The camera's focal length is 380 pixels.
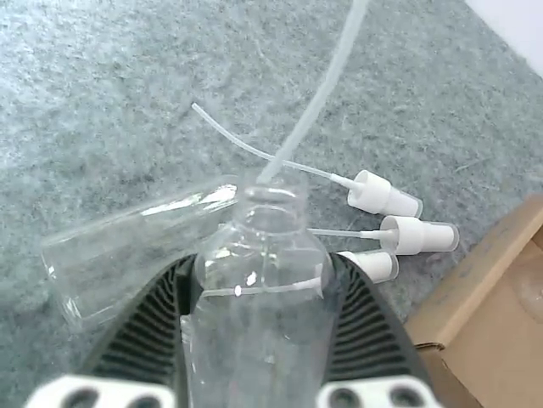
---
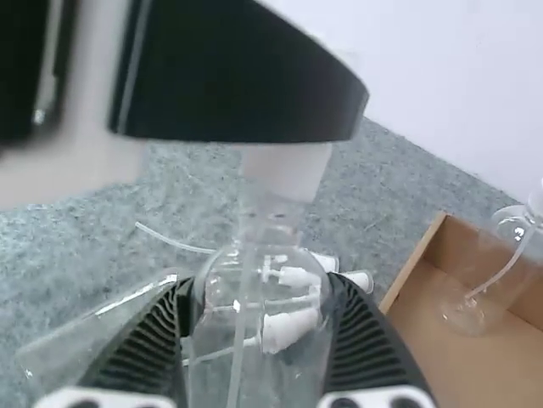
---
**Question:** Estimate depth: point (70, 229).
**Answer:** 27.1 cm or so.

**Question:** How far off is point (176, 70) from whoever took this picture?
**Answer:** The camera is 5.2 cm from point (176, 70).

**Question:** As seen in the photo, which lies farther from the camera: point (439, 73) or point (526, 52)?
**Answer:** The farther one is point (439, 73).

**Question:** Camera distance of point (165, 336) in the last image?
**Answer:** The depth is 8.9 cm.

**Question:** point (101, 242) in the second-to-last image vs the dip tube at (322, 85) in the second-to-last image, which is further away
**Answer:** The farther one is the dip tube at (322, 85) in the second-to-last image.

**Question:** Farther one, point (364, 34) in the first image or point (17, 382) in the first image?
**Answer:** My answer is point (364, 34) in the first image.

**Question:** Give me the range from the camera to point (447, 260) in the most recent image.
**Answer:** Somewhere near 29.6 cm.

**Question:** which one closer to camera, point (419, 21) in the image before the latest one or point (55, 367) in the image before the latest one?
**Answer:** Point (55, 367) in the image before the latest one is closer to the camera.

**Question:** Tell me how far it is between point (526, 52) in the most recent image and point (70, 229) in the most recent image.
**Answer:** Best guess: 41.0 cm.

